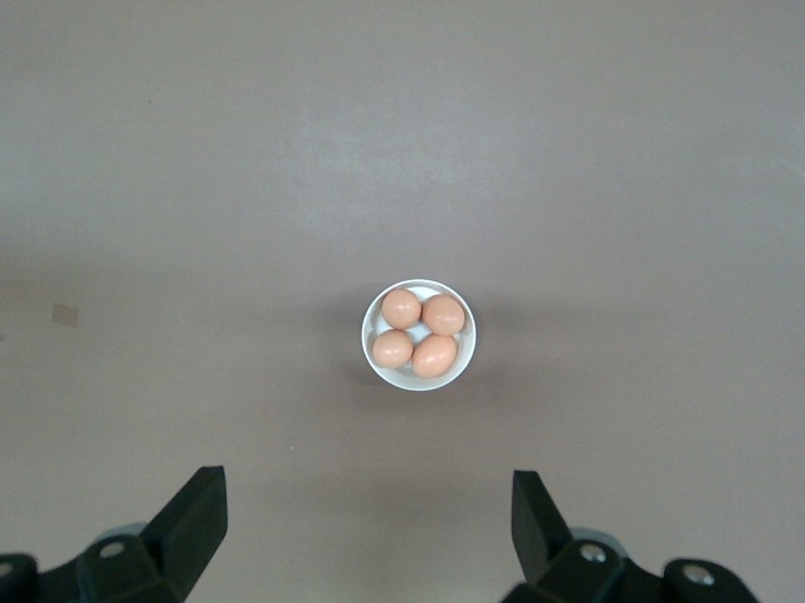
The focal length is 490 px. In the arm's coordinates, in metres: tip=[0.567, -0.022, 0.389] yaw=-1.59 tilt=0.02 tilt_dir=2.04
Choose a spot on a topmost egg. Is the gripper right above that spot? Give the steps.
Topmost egg: at (400, 308)
Where the gripper would land: (398, 319)
Gap right in the image: about 0.003 m
Gap up in the image: about 0.012 m
Image right, in the arm's axes = (cos(yaw), sin(yaw)) = (cos(-1.59), sin(-1.59)) = (-0.019, -1.000)
Image up, in the arm's axes = (-sin(yaw), cos(yaw)) = (1.000, -0.019)
Move = gap right * image right + gap up * image up = 0.003 * (-0.019, -1.000) + 0.012 * (1.000, -0.019) = (0.012, -0.003) m
Target = tip + move = (0.567, -0.022) + (0.012, -0.003) = (0.579, -0.025) m
Distance to move = sqrt(0.012^2 + (-0.003)^2) = 0.012 m
Lined up (within 0.02 m)? 0.012 < 0.02, so yes
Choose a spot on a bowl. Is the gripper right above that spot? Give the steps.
Bowl: at (400, 377)
Where the gripper would land: (398, 319)
Gap right in the image: about 0.001 m
Gap up in the image: about -0.066 m
Image right, in the arm's axes = (cos(yaw), sin(yaw)) = (cos(-1.59), sin(-1.59)) = (-0.019, -1.000)
Image up, in the arm's axes = (-sin(yaw), cos(yaw)) = (1.000, -0.019)
Move = gap right * image right + gap up * image up = 0.001 * (-0.019, -1.000) + (-0.066) * (1.000, -0.019) = (-0.066, 0.000) m
Target = tip + move = (0.567, -0.022) + (-0.066, 0.000) = (0.501, -0.022) m
Distance to move = sqrt((-0.066)^2 + 0.000^2) = 0.066 m
Lined up (within 0.02 m)? 0.066 >= 0.02, so no
